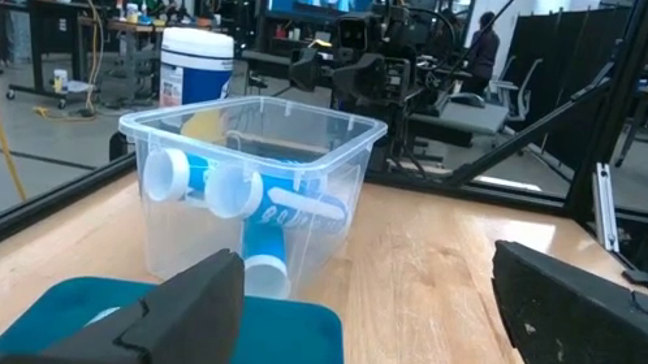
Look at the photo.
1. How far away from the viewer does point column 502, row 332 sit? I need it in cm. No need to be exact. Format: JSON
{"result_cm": 39}
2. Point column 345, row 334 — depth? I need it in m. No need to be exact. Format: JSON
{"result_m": 0.36}
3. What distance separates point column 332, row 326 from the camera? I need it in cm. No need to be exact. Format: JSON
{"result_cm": 28}
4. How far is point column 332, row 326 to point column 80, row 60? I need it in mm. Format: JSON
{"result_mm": 4509}
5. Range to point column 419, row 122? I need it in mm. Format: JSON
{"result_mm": 1092}
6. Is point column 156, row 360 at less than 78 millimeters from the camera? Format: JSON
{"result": true}
